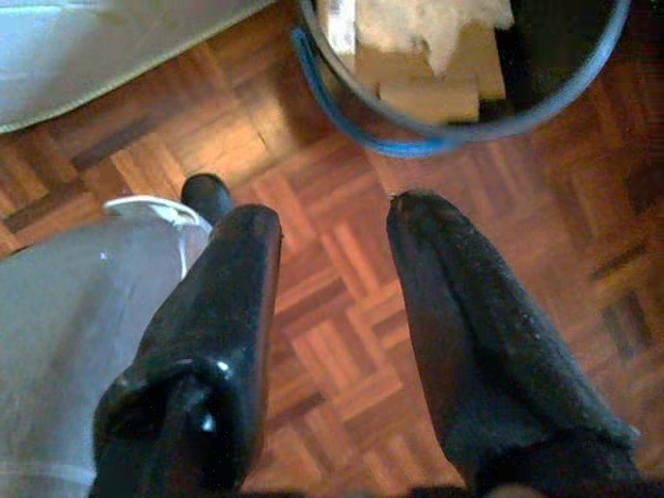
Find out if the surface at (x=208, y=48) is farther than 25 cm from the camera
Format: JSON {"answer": true}
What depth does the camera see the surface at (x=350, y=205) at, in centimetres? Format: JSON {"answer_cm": 64.7}
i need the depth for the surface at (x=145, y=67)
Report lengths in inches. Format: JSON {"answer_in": 21.9}
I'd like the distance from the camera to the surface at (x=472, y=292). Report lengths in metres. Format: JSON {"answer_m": 0.062}
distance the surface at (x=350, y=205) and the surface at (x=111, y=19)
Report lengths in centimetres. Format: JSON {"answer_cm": 37.6}
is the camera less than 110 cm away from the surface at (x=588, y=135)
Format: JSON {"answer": true}
